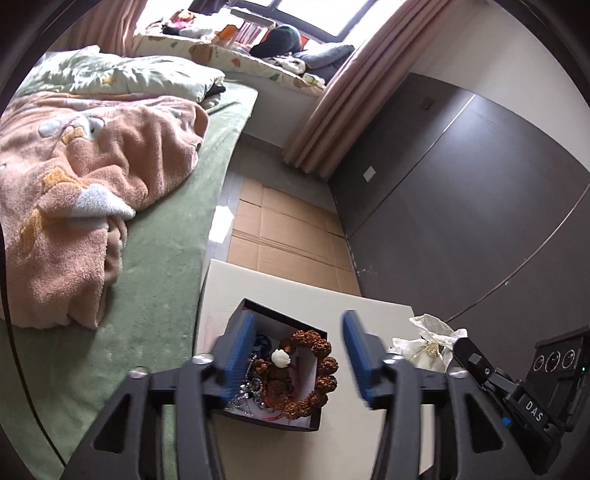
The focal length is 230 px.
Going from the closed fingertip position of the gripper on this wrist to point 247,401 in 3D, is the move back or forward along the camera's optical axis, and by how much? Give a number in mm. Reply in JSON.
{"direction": "forward", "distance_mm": 69}

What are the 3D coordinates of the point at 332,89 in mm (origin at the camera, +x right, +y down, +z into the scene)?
(220, -1046, 1128)

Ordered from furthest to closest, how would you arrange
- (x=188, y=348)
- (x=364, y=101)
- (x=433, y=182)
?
(x=364, y=101) > (x=433, y=182) > (x=188, y=348)

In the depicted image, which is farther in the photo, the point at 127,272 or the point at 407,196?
the point at 407,196

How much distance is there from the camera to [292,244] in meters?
1.113

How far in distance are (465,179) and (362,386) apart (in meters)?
0.991

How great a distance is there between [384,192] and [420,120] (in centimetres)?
50.6

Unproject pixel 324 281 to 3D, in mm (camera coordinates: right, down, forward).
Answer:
(129, 113, 1056)

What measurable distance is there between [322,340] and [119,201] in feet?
0.928

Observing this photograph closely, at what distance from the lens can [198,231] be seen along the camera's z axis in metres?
0.317

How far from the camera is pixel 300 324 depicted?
0.783 feet

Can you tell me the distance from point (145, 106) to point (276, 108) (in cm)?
130.5

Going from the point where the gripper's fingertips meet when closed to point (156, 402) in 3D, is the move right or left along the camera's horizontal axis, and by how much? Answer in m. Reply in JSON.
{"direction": "left", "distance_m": 0.053}

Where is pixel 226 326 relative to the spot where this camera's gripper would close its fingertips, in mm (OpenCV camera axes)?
(-83, 47, 120)

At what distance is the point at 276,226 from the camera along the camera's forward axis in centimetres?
113.3

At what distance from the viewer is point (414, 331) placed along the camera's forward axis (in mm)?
423

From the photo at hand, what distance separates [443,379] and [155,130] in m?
0.442

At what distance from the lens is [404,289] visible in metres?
0.892

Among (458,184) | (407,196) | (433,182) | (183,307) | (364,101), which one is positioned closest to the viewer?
(183,307)

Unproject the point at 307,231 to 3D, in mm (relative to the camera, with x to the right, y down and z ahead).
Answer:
(60, -140, 1241)

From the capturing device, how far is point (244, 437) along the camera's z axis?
175mm

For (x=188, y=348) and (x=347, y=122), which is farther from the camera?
(x=347, y=122)

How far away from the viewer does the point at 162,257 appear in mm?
255

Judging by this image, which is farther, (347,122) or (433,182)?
(347,122)

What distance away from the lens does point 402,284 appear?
0.906m

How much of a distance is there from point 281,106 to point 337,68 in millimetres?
554

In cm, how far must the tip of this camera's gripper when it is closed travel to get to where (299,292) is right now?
21.6
